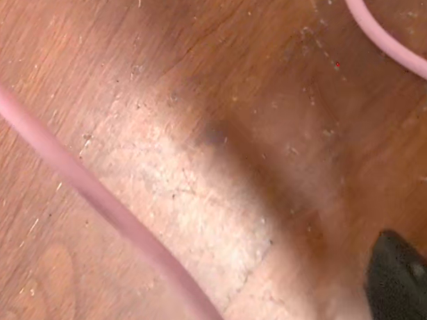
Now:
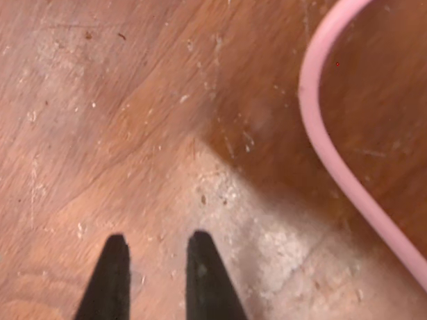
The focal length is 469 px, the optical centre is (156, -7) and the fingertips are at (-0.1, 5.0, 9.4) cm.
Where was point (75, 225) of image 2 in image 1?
[165, 97]
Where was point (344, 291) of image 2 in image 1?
[419, 123]
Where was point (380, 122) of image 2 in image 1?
out of view
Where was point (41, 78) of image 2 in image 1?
out of view
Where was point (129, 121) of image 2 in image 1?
out of view
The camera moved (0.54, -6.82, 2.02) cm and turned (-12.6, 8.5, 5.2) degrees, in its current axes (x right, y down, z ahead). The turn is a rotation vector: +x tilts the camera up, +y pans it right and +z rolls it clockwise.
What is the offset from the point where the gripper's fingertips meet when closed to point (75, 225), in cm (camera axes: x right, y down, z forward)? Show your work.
Match in image 1: (165, 97)
Lens distortion: small
Without the rotation = (165, 97) rotated by (12.6, -8.5, -5.2) degrees = (100, -6)
Disparity in y = -6 - 225 = -231 px
Pixels from centre = -6 - (-7) = 1 px
Depth = (focal length × move down - pixels from centre × move ahead) / disparity = (469 × (-6.82) - 1 × 2.02) / (-231) = (-3198.58 - 2.02) / (-231) = -3200.6 / (-231) = 13.9 cm
Right of the camera ≈ -2.4 cm
Down from the camera ≈ 6.5 cm
From the fingertips = (right, down, depth) - fingertips = (-2.4, 6.5, 13.9) - (-0.1, 5.0, 9.4) = (-2.3, 1.5, 4.5) cm
Is that point where the fingertips would close? no
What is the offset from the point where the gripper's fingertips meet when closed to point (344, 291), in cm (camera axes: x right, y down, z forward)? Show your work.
Match in image 1: (419, 123)
Lens distortion: small
Without the rotation = (419, 123) rotated by (12.6, -8.5, -5.2) degrees = (333, -7)
Disparity in y = -7 - 291 = -298 px
Pixels from centre = -7 - (-7) = 0 px
Depth = (focal length × move down - pixels from centre × move ahead) / disparity = (469 × (-6.82) - 0 × 2.02) / (-298) = (-3198.58 - 0) / (-298) = -3198.58 / (-298) = 10.7 cm
Right of the camera ≈ 4.3 cm
Down from the camera ≈ 6.4 cm
From the fingertips = (right, down, depth) - fingertips = (4.3, 6.4, 10.7) - (-0.1, 5.0, 9.4) = (4.4, 1.4, 1.3) cm
Is that point where the fingertips would close? maybe
